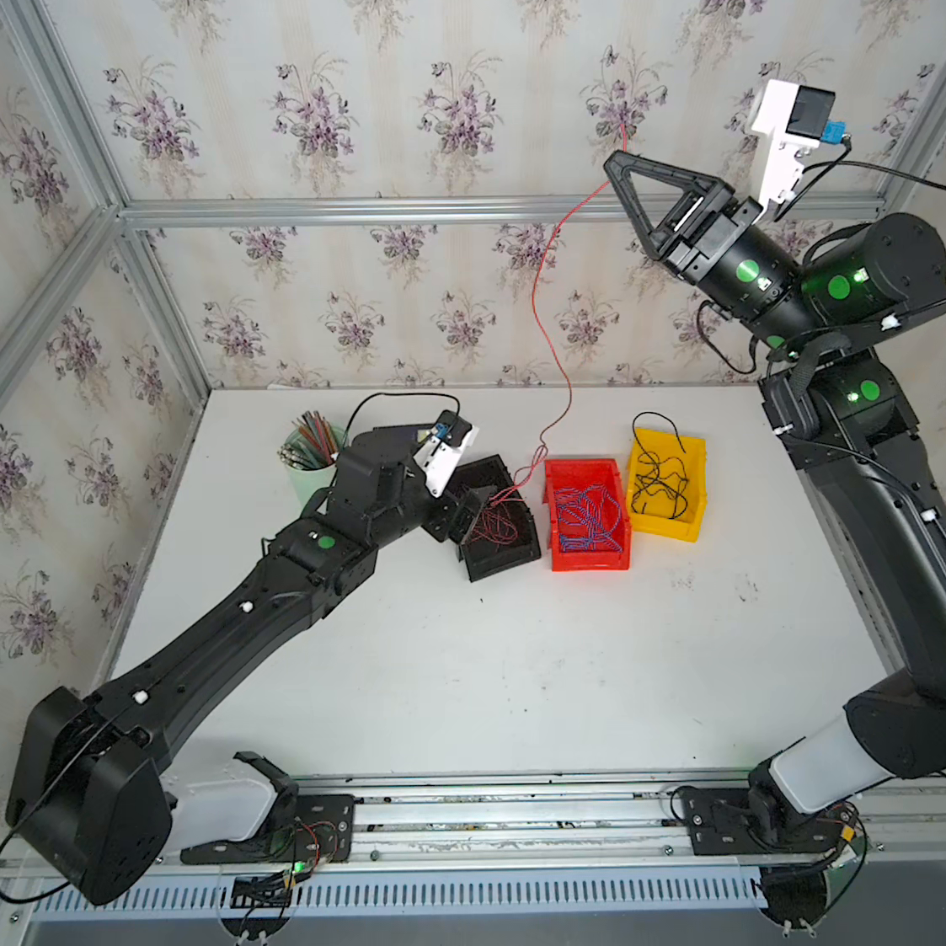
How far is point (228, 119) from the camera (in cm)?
88.7
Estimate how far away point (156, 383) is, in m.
1.111
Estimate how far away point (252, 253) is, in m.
1.060
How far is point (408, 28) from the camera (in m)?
0.809
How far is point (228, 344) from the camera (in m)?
1.192
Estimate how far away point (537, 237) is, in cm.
104.6
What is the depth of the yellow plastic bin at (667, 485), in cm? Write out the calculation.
Edges: (667, 433), (667, 537)
True size: about 18.1 cm
Size in pixels = 537 - 433 = 104 px
Focal length: about 620 px
Distance = focal length * true size / size in pixels = 620 * 18.1 / 104 = 107.9 cm
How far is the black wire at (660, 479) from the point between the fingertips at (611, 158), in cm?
70.8
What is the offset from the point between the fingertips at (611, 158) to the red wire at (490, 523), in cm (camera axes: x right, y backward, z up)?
-7.5, -56.3, -33.8
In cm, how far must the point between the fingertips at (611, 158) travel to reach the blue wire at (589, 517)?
64.7
